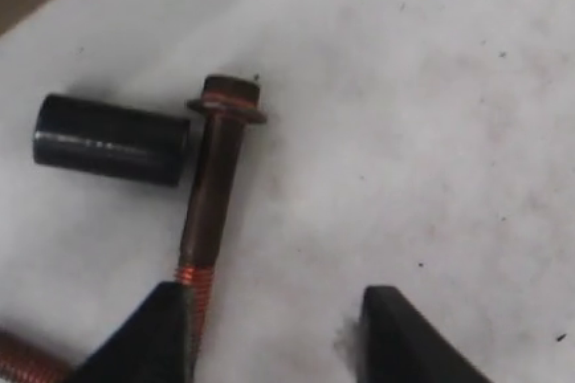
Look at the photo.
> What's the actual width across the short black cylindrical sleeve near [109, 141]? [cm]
1.7
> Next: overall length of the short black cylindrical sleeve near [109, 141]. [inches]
1.4
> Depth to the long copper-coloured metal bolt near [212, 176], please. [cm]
15.9
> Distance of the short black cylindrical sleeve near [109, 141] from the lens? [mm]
152
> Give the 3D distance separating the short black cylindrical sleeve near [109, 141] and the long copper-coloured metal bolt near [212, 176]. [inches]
1.0
